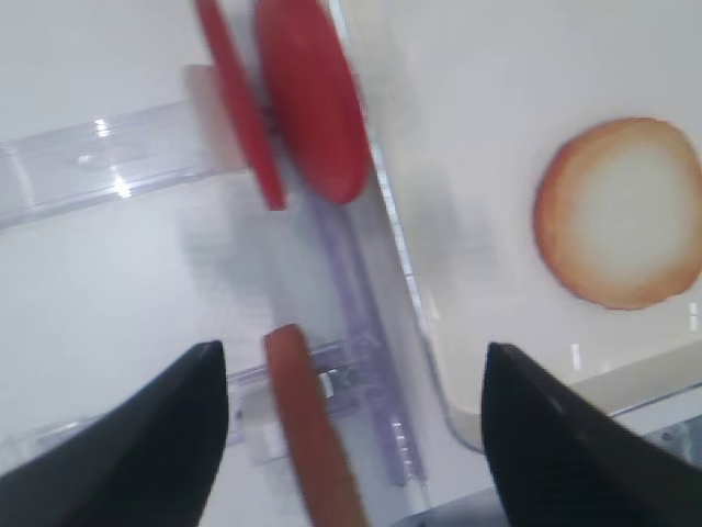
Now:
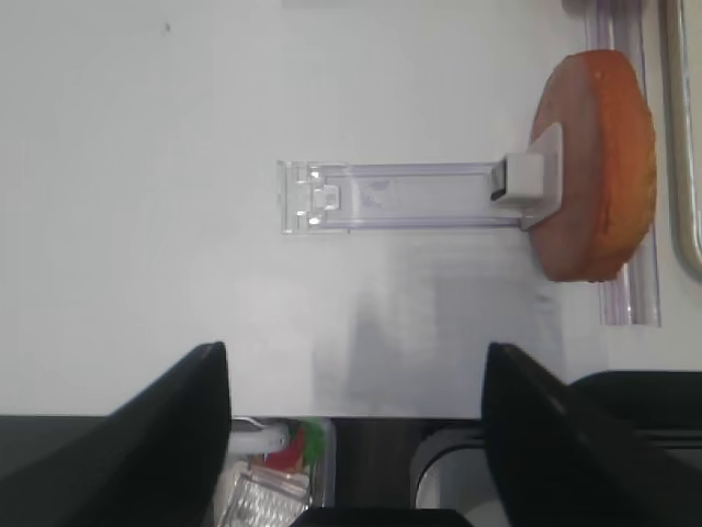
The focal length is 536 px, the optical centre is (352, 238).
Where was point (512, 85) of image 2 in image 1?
[239, 283]
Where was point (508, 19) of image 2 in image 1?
[215, 210]
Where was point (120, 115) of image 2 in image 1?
out of view
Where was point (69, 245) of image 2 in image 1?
out of view
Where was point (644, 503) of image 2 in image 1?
on the gripper
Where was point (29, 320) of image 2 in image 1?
out of view
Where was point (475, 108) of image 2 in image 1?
[204, 319]
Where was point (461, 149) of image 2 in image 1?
hidden
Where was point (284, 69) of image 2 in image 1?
out of view
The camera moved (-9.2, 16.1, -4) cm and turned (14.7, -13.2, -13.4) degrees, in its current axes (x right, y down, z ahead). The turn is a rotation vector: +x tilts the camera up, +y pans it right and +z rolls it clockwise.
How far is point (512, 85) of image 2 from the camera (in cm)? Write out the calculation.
In image 1: (239, 283)
Lens distortion: small
Corrected for the turn = (239, 283) rotated by (-14.7, 13.2, 13.4) degrees = (337, 410)
Disparity in y = 410 − 85 = 325 px
Pixels from centre = 410 − 238 = 172 px
Depth = (focal length × move down − pixels from centre × move ahead) ÷ disparity = (536 × 16.1 − 172 × (-4)) ÷ 325 = (8629.6 − (-688)) ÷ 325 = 9317.6 ÷ 325 = 28.7 cm
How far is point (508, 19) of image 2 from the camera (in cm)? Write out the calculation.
In image 1: (215, 210)
Lens distortion: small
Corrected for the turn = (215, 210) rotated by (-14.7, 13.2, 13.4) degrees = (334, 331)
Disparity in y = 331 − 19 = 312 px
Pixels from centre = 331 − 238 = 93 px
Depth = (focal length × move down − pixels from centre × move ahead) ÷ disparity = (536 × 16.1 − 93 × (-4)) ÷ 312 = (8629.6 − (-372)) ÷ 312 = 9001.6 ÷ 312 = 28.9 cm
